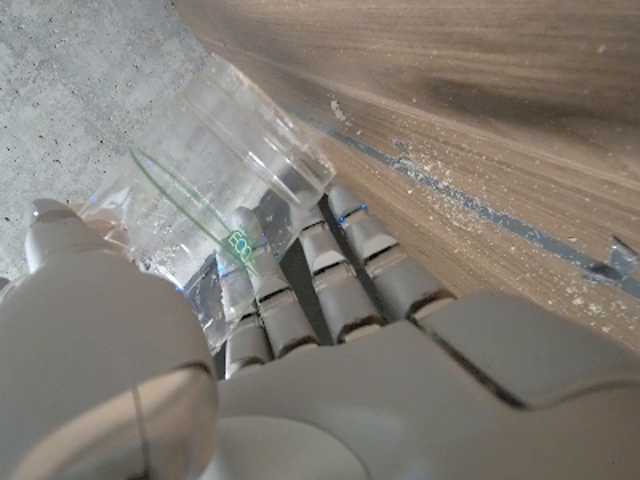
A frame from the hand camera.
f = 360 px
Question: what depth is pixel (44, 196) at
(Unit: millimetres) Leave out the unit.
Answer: 731

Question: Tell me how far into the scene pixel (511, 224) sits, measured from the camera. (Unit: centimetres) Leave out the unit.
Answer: 29.0

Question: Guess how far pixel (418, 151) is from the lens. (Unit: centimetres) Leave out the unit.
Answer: 31.9

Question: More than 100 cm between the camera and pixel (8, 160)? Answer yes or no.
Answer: no

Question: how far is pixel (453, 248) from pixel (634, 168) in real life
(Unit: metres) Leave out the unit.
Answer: 0.238

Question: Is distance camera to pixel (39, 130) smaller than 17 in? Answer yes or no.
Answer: no

